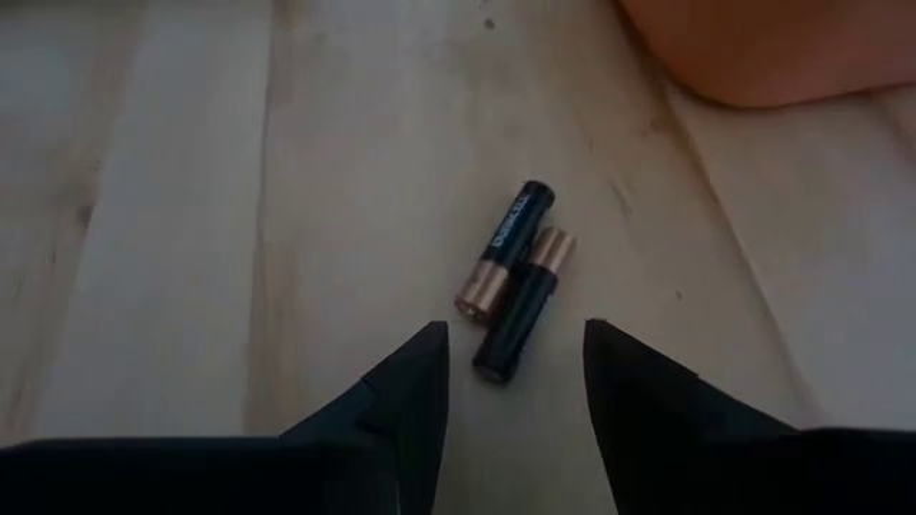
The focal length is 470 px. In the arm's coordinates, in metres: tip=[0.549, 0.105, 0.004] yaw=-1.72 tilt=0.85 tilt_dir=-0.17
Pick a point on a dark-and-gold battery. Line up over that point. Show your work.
Dark-and-gold battery: pixel (481, 293)
Spot straight below the gripper: (505, 343)
Gap right in the image ≈ -0.005 m
Gap up in the image ≈ 0.012 m
Image right, in the arm's axes = (cos(yaw), sin(yaw)) = (cos(-1.72), sin(-1.72)) = (-0.149, -0.989)
Image up, in the arm's axes = (-sin(yaw), cos(yaw)) = (0.989, -0.149)
Move = gap right * image right + gap up * image up = -0.005 * (-0.149, -0.989) + 0.012 * (0.989, -0.149) = (0.013, 0.003) m
New position = tip + move = (0.549, 0.105) + (0.013, 0.003) = (0.562, 0.108) m
Distance to move = sqrt(0.013^2 + 0.003^2) = 0.013 m
Already lined up (within 0.02 m)? 0.013 < 0.02, so yes
